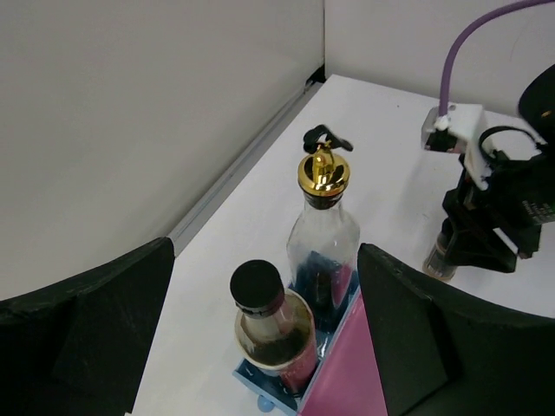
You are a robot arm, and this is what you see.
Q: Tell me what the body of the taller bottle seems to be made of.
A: It seems to be made of clear glass.
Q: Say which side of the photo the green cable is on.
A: The right, but it's purple, not green.
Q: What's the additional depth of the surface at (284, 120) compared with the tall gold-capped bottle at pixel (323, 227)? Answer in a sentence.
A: The difference in camera distance, the surface at (284, 120) minus the tall gold-capped bottle at pixel (323, 227), is 42.9 centimeters.
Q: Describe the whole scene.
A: Two bottles, one with a black cap and a taller one with a gold top, stand in a blue and pink holder on a white surface beside a pale grey wall. Black gripper fingers reach in from the bottom corners. At the right is a black and white mechanical device with a purple cable.
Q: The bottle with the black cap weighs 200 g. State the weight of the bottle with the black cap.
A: The bottle with the black cap weighs 200 g.
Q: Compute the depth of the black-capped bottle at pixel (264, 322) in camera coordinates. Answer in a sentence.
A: Measured from the camera, the black-capped bottle at pixel (264, 322) is 22.1 centimeters away.
